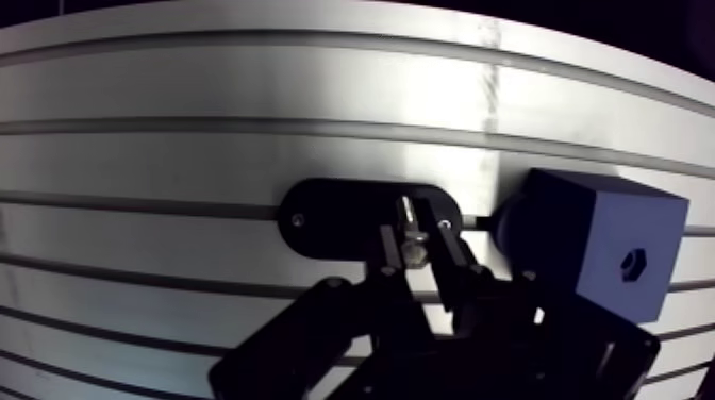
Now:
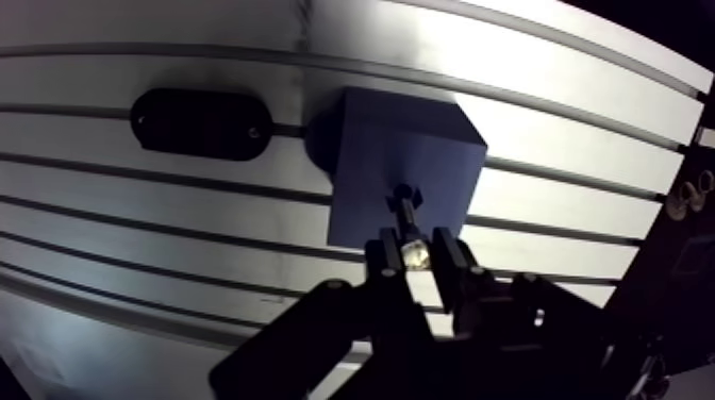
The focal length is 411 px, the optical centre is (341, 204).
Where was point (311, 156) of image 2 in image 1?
[503, 250]
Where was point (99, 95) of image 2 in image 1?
[221, 188]
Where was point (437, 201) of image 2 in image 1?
[657, 264]
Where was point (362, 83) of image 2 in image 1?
[548, 164]
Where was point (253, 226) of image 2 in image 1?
hidden
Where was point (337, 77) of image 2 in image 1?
[523, 159]
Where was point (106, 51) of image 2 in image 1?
[234, 130]
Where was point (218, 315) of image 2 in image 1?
out of view
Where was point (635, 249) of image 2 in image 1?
out of view
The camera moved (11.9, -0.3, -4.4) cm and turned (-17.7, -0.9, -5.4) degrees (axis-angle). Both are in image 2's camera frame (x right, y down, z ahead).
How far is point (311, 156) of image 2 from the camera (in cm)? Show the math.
In image 1: (503, 250)
Lens distortion: too large to triangulate
Depth ≈ 26.9 cm
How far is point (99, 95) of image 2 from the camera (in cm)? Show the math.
In image 1: (221, 188)
Lens distortion: too large to triangulate
Depth ≈ 25.8 cm
